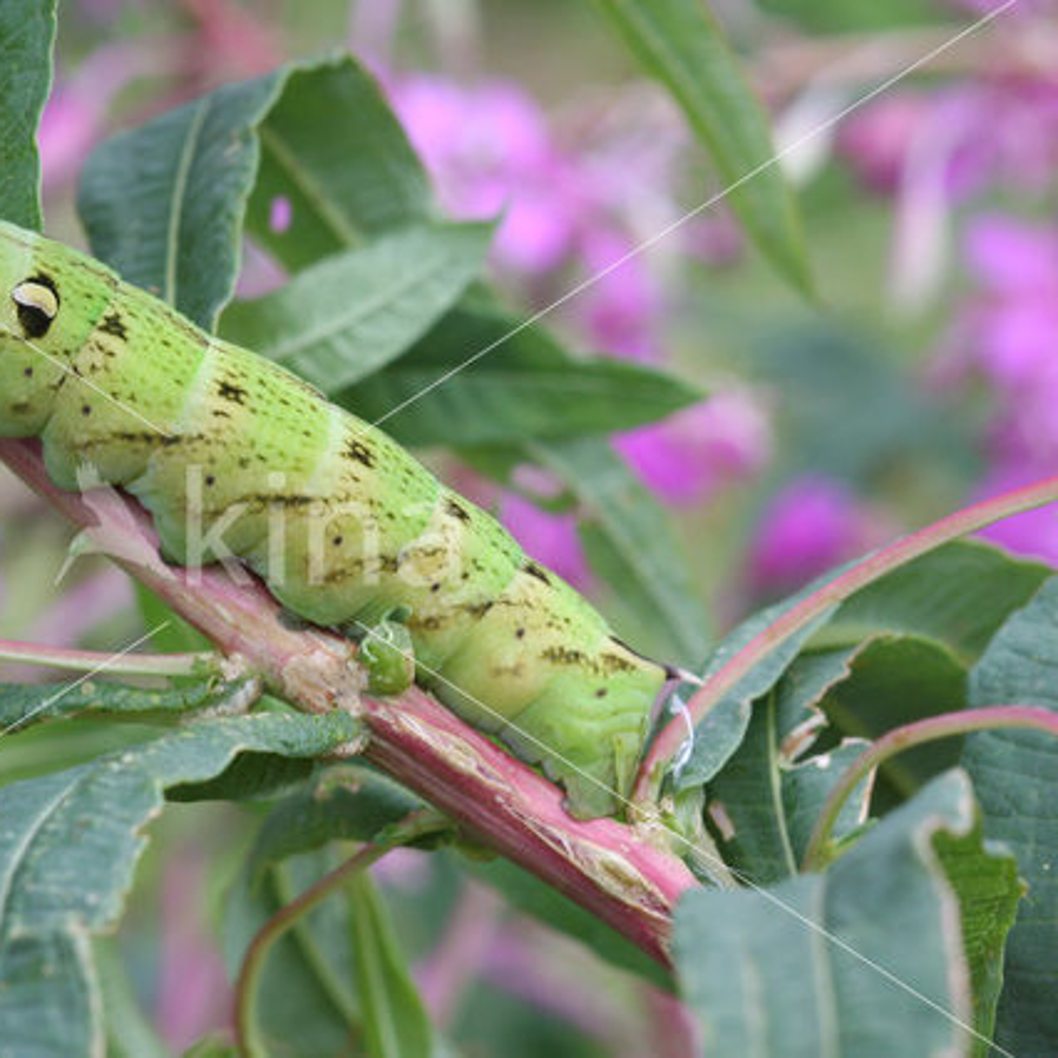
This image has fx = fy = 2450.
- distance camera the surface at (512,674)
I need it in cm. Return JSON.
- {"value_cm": 17.2}
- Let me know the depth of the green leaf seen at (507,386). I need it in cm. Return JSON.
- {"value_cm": 21.1}
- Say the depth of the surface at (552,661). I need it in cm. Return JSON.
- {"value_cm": 17.3}
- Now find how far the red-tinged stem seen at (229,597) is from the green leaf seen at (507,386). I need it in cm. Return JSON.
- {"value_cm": 5.7}
